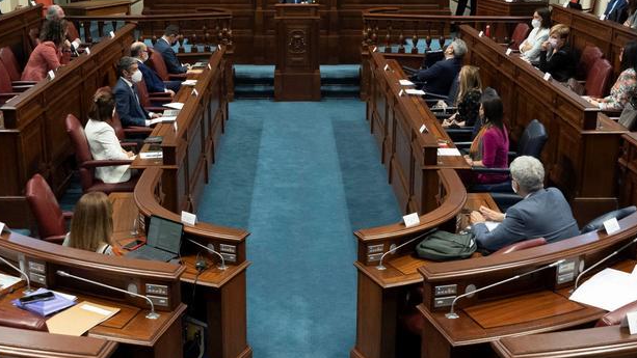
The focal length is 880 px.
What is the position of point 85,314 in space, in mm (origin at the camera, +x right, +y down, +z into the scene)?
(-930, 544, 3494)

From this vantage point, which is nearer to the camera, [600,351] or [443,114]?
[600,351]

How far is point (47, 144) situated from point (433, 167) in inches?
118

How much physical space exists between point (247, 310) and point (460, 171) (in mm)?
1635

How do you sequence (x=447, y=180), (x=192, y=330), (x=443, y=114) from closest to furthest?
(x=192, y=330) < (x=447, y=180) < (x=443, y=114)

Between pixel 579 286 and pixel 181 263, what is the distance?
1845mm

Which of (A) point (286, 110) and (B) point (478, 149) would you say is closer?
(B) point (478, 149)

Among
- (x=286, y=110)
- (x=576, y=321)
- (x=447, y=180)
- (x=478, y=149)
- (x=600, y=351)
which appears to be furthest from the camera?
(x=286, y=110)

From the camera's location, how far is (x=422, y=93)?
7.58 m

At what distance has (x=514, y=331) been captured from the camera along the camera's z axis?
136 inches

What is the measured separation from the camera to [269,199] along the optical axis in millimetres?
7413

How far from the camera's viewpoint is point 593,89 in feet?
28.2

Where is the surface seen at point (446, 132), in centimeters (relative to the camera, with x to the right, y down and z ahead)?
(98, -36, 683)

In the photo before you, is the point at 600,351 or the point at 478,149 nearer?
the point at 600,351

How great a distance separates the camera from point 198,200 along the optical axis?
7203 millimetres

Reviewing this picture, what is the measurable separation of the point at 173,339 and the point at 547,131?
4.24 meters

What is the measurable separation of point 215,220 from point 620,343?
448 centimetres

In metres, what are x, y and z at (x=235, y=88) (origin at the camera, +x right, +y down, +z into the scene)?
(-1.07, -1.16, 11.30)

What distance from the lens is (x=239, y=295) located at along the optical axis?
441cm

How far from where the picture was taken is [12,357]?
263cm

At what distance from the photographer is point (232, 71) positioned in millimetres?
10717

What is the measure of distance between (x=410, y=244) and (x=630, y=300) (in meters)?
1.10

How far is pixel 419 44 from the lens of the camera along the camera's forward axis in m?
12.9
